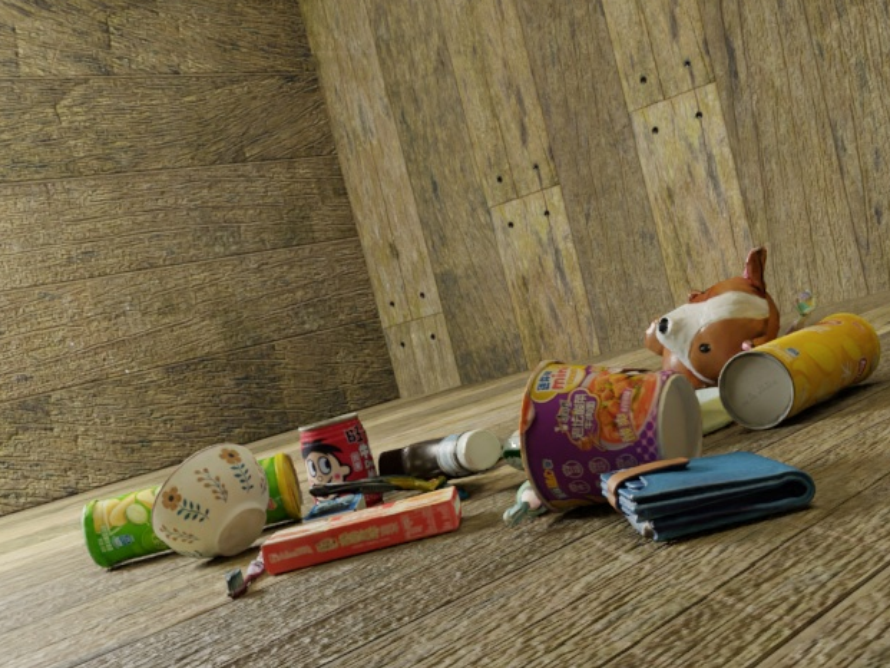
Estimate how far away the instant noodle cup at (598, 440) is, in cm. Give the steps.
Edge pixels: (518, 432), (701, 432)
Actual size parallel to the image plane ≈ 12.7 cm
Size in the image = 701 − 518 = 183 px
Focal length ≈ 1320 px
Depth = focal length × actual size ÷ size in the image = 1320 × 12.7 ÷ 183 = 91.6 cm
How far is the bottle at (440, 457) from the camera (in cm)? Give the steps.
Edge pixels: (379, 472), (502, 446)
Actual size parallel to the image plane ≈ 11.8 cm
Size in the image = √((502 − 379)² + (472 − 446)²) = 126 px
Depth = focal length × actual size ÷ size in the image = 1320 × 11.8 ÷ 126 = 123.6 cm
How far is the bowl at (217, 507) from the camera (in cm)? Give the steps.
Edge pixels: (154, 502), (269, 502)
Actual size parallel to the image plane ≈ 10.4 cm
Size in the image = 269 − 154 = 115 px
Depth = focal length × actual size ÷ size in the image = 1320 × 10.4 ÷ 115 = 119.4 cm
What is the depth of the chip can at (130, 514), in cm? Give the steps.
Edge pixels: (85, 538), (299, 483)
Actual size parallel to the image plane ≈ 22.6 cm
Size in the image = √((299 − 85)² + (538 − 483)²) = 221 px
Depth = focal length × actual size ÷ size in the image = 1320 × 22.6 ÷ 221 = 135.0 cm
